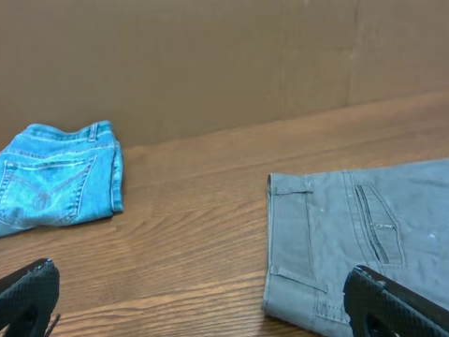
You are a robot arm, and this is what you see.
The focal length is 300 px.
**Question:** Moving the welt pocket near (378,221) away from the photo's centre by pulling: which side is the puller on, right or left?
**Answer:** right

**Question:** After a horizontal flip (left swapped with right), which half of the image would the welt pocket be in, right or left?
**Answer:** left

